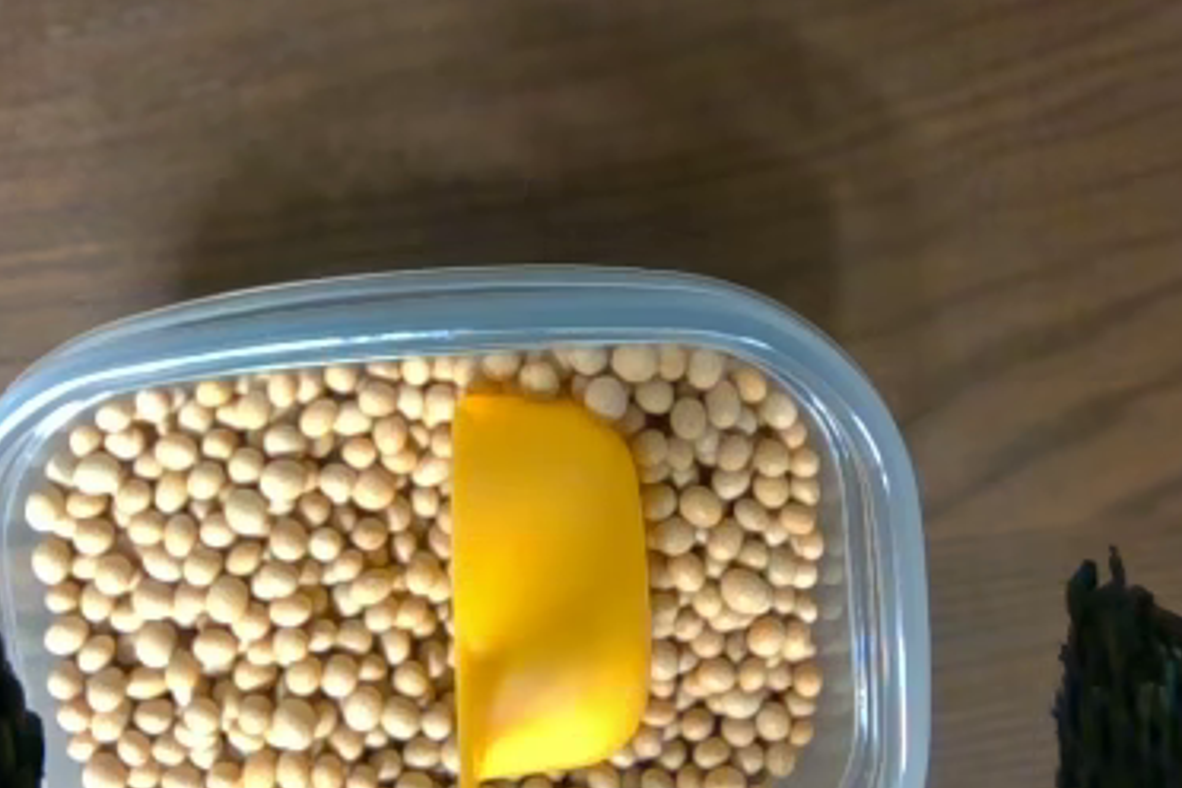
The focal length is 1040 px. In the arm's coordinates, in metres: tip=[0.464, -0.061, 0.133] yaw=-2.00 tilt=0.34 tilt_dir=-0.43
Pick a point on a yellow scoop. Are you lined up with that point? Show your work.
Yellow scoop: pixel (548, 516)
Spot straight below the gripper: (515, 519)
Offset right in the picture ≈ 0.005 m
Offset up in the picture ≈ 0.000 m
Picture right, in the arm's axes = (cos(yaw), sin(yaw)) = (cos(-2.00), sin(-2.00)) = (-0.416, -0.909)
Picture up, in the arm's axes = (-sin(yaw), cos(yaw)) = (0.909, -0.416)
Move = offset right × picture right + offset up × picture up = 0.005 × (-0.416, -0.909) + 0.000 × (0.909, -0.416) = (-0.002, -0.005) m
New position = tip + move = (0.464, -0.061) + (-0.002, -0.005) = (0.462, -0.066) m
Distance to move = √((-0.002)² + (-0.005)²) = 0.005 m
Lined up (within 0.02 m)? 0.005 < 0.02, so yes
